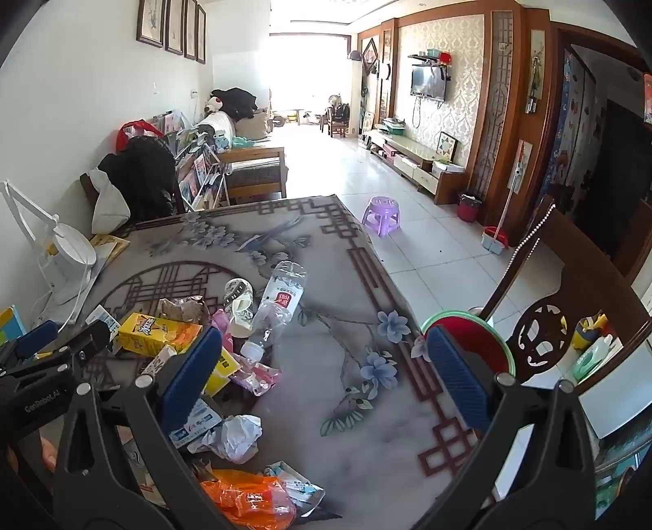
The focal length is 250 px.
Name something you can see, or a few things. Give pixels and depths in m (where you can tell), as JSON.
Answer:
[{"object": "bottle", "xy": [279, 304], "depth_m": 0.361}, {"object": "carved wooden chair", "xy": [542, 330]}, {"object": "purple stool", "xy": [381, 214], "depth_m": 1.865}]

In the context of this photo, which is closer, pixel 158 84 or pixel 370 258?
pixel 370 258

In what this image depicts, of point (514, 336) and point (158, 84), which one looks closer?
point (514, 336)

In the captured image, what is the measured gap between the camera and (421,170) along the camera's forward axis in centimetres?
251.8

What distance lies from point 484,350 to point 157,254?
0.828 metres

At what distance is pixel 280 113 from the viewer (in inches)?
180.40

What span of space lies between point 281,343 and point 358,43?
5.477 m

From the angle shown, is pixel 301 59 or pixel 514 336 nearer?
pixel 514 336

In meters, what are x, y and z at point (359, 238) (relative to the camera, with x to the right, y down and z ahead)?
(0.082, -0.040, 0.586)

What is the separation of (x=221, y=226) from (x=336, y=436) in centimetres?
55.8

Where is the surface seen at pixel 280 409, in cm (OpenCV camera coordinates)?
(-5.8, 20.2, 28.1)

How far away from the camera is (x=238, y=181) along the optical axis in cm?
198.9

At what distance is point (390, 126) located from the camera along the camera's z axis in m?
3.253

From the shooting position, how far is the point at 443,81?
2.107 metres

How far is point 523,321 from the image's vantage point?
0.459m

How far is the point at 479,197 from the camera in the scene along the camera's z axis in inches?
82.64

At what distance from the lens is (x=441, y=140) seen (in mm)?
2506

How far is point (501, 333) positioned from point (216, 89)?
13.495 ft
